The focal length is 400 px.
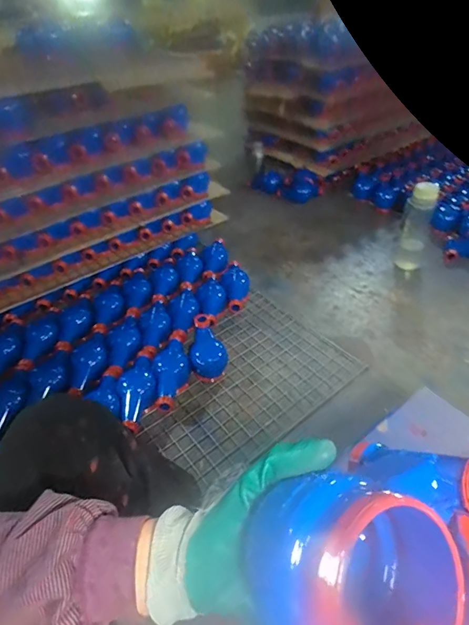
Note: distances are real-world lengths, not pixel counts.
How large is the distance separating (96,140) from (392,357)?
3.040ft

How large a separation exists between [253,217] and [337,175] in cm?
38.2

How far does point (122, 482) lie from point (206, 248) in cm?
97.3

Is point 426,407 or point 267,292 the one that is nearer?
point 426,407

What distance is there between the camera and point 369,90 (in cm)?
152.0

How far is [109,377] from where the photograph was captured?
37.59 inches

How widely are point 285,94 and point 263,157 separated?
271 mm

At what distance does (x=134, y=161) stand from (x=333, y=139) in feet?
2.797

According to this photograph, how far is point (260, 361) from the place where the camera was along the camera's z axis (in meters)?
1.054

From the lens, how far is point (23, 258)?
45.22 inches

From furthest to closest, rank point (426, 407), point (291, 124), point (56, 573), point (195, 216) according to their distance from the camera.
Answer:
point (291, 124)
point (195, 216)
point (426, 407)
point (56, 573)

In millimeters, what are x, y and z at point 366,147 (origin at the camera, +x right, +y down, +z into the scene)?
(563, -701, 1720)

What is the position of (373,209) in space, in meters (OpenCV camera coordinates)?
(0.545, -0.404, 1.590)

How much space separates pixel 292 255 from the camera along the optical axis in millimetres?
1644

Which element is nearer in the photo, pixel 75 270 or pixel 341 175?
pixel 75 270

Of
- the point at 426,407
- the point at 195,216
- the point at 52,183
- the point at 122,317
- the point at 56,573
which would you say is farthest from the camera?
the point at 195,216

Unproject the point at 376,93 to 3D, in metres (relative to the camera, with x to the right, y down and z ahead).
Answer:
(0.541, -0.837, 1.542)

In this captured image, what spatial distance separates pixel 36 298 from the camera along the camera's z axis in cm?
120.2

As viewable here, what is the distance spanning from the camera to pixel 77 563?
0.894ft

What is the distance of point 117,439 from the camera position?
0.425 meters

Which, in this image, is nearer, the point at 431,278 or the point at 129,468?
the point at 129,468

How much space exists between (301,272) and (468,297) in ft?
1.611

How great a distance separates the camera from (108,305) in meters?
1.135
